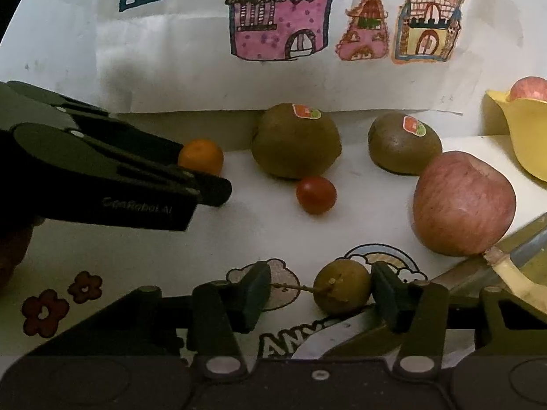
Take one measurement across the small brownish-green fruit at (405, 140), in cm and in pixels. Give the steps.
Actual size ~ 4.8 cm
Edges: (389, 171), (417, 119)
Size in the image = sqrt((417 - 389)**2 + (171 - 119)**2) = 59 px
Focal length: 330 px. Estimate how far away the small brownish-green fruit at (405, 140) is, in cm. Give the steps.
Depth = focal length * actual size / size in the image = 330 * 4.8 / 59 = 26.8 cm
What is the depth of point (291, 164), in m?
0.225
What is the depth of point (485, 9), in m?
0.277
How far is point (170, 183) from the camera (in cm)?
13.0
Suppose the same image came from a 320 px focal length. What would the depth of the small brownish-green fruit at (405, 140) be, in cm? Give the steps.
Depth = focal length * actual size / size in the image = 320 * 4.8 / 59 = 26.0 cm
